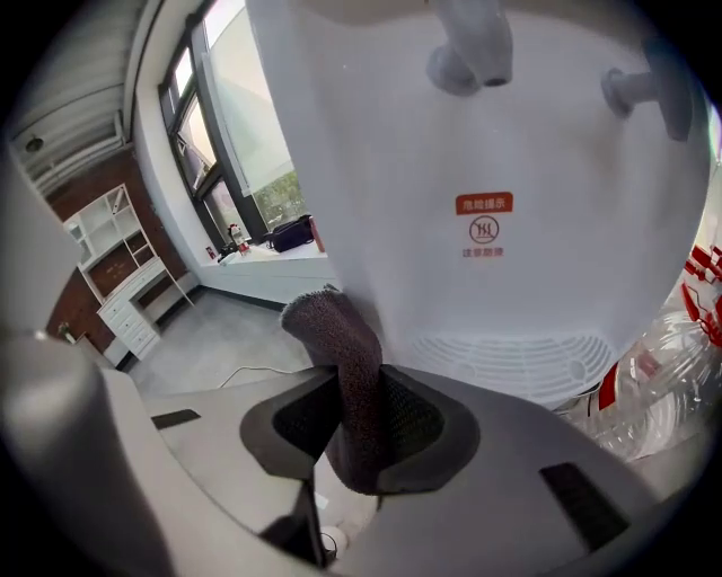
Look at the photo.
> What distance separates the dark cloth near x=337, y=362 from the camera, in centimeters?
9.3
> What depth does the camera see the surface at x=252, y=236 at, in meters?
1.134
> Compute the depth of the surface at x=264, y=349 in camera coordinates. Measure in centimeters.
82.7
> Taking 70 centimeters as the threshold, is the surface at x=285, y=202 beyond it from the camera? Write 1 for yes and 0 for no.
1
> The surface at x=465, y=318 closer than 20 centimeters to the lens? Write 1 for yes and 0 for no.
1
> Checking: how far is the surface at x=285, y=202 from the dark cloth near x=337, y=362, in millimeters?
1207
